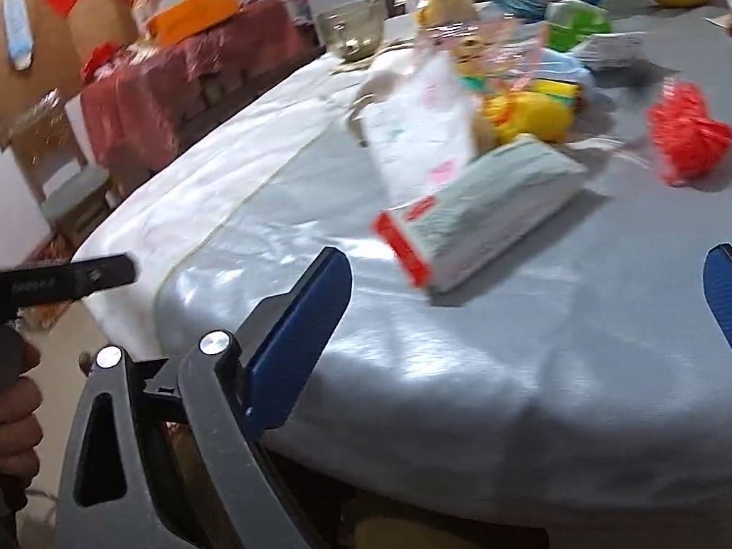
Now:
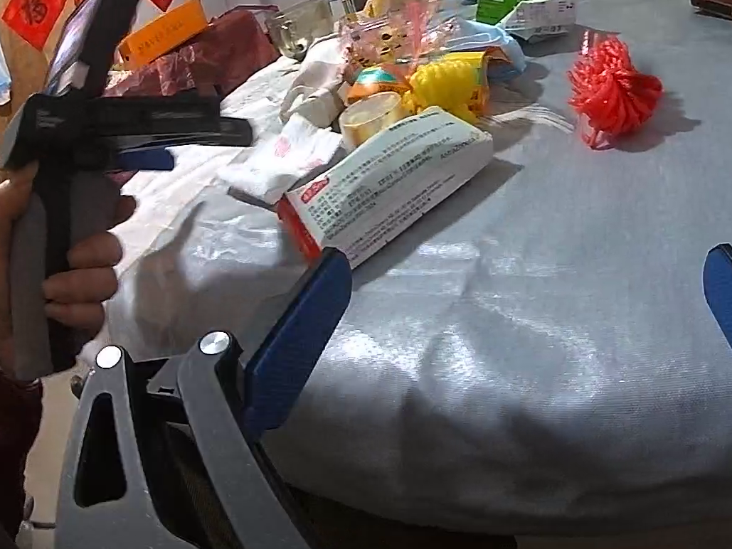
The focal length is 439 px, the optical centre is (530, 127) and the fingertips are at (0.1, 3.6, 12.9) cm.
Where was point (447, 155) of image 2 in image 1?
[546, 183]
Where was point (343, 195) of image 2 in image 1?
[452, 217]
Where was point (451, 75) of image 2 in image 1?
[546, 107]
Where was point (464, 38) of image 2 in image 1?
[540, 65]
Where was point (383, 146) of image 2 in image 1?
[487, 171]
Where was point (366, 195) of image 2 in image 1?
[474, 218]
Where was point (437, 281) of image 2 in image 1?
[542, 302]
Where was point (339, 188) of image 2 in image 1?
[448, 209]
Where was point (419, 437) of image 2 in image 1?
[526, 442]
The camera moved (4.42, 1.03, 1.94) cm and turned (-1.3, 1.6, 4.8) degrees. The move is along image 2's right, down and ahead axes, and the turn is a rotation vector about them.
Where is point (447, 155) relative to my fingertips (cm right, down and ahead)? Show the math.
In image 1: (546, 183)
Lens distortion: small
Corrected for the turn = (546, 183) rotated by (1.3, -1.6, -4.8) degrees = (538, 172)
Disparity in x = 538 − 447 = 91 px
Pixels from centre = 538 − 530 = 8 px
Depth = (focal length × move right − pixels from centre × move ahead) / disparity = (439 × 4.42 − 8 × 1.94) / 91 = (1940.38 − 15.52) / 91 = 1924.86 / 91 = 21.2 cm
Right of the camera = (x − centre x) × depth / focal length = (447 − 530) × 21.2 / 439 = -4.0 cm
Down from the camera = (y − centre y) × depth / focal length = (155 − 127) × 21.2 / 439 = 1.4 cm
From the fingertips = (right, down, depth) − fingertips = (-4.0, 1.4, 21.2) − (0.1, 3.6, 12.9) = (-4.1, -2.2, 8.3) cm
Would closing now pinch that exact spot? no
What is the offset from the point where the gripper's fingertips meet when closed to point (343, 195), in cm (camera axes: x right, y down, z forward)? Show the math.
In image 1: (452, 217)
Lens distortion: too large to triangulate
Depth by eye ≈ 18.5 cm
Right of the camera ≈ -8.5 cm
Down from the camera ≈ 3.1 cm
From the fingertips = (right, down, depth) − fingertips = (-8.5, 3.1, 18.5) − (0.1, 3.6, 12.9) = (-8.6, -0.5, 5.6) cm
Would closing now pinch that exact spot? no
